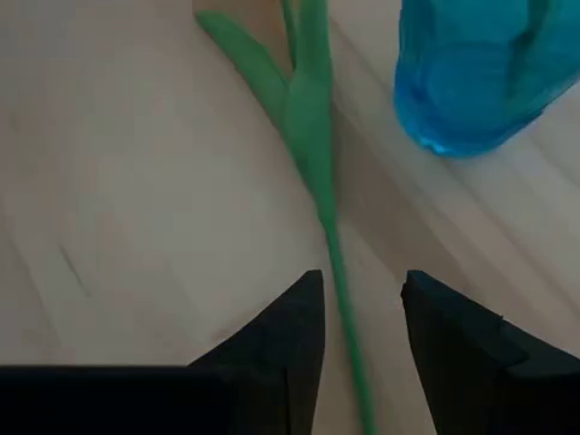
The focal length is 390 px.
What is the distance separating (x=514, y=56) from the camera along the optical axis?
3.81 inches

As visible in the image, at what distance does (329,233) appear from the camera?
0.519 ft

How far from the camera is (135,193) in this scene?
0.560 feet

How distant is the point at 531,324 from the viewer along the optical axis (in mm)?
140

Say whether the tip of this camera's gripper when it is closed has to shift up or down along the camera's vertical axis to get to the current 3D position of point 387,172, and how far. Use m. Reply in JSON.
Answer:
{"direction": "up", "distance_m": 0.038}

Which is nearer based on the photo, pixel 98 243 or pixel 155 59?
pixel 98 243

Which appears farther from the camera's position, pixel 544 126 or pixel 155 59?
pixel 155 59

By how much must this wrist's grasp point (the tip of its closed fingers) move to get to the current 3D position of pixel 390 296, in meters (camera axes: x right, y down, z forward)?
(0.017, 0.012, 0.041)

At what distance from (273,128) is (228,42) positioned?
0.051 metres

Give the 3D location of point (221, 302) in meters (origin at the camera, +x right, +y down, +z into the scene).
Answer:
(-0.026, 0.033, 0.154)

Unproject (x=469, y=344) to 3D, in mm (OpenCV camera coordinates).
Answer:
(31, 22, 64)

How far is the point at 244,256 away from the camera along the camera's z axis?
0.519 feet

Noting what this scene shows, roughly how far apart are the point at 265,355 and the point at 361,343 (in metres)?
0.093

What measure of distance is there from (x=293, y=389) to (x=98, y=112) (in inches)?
6.57

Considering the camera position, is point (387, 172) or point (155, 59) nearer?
point (387, 172)

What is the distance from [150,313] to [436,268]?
11.2 cm

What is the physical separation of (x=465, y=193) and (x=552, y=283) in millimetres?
49

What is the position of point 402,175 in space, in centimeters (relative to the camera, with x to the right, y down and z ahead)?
(4.8, -1.8, 16.3)

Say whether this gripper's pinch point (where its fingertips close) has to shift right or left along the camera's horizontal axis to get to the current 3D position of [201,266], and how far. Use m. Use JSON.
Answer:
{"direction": "left", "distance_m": 0.057}

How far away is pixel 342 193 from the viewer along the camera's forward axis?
16.3 cm

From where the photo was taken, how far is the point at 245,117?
17.7 centimetres

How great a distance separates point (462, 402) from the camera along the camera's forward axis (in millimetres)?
68

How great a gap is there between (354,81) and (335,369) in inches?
4.91

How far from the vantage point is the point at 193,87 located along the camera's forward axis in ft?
0.605

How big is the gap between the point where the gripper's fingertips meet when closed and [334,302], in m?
0.045
